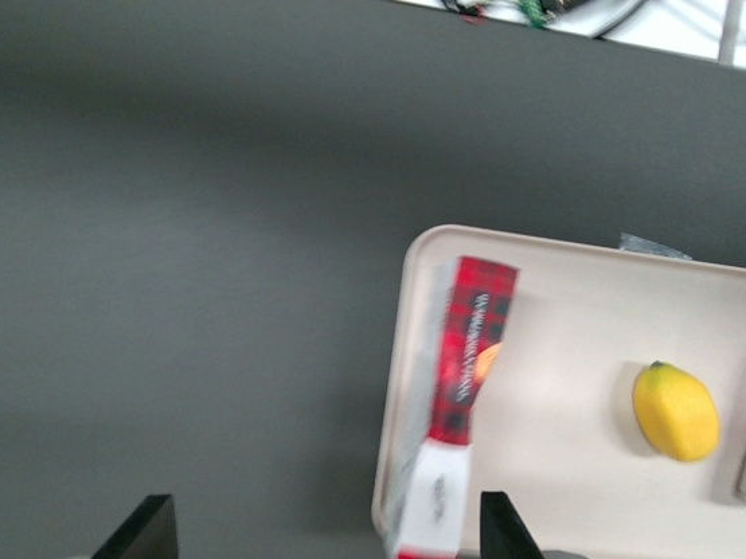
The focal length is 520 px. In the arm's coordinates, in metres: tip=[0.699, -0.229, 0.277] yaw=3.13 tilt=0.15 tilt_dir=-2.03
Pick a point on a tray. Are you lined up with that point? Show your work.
Tray: at (561, 444)
Where the gripper would land: (325, 383)
Error right in the image ≈ 0.200 m
Error up in the image ≈ -0.057 m
Image right, in the arm's axes = (cos(yaw), sin(yaw)) = (cos(3.13), sin(3.13)) = (-1.000, 0.012)
Image up, in the arm's axes = (-sin(yaw), cos(yaw)) = (-0.012, -1.000)
Move = error right · image right + error up · image up = 0.200 · (-1.000, 0.012) + (-0.057) · (-0.012, -1.000) = (-0.199, 0.059) m
Goal = tip + move = (0.699, -0.229) + (-0.199, 0.059) = (0.500, -0.170) m
Distance to move = √((-0.199)² + 0.059²) = 0.208 m
Lined up (within 0.02 m)? 0.208 ≥ 0.02, so no
